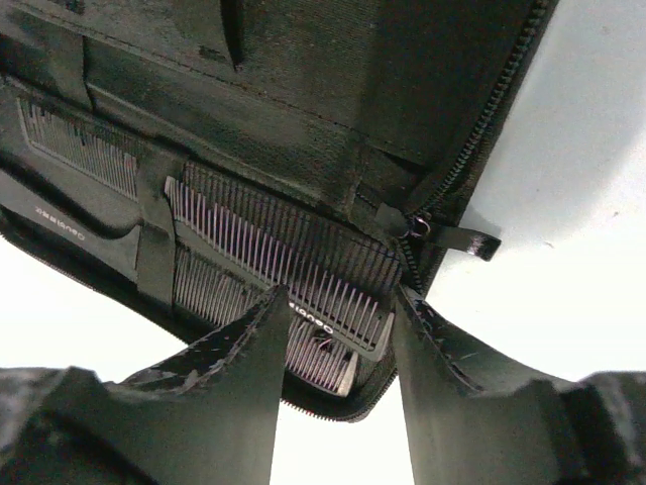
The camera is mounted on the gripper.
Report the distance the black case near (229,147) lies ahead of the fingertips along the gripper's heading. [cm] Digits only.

3.9

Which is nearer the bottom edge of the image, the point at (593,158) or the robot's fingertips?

the robot's fingertips

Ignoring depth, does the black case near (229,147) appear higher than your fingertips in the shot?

yes

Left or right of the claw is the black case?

left

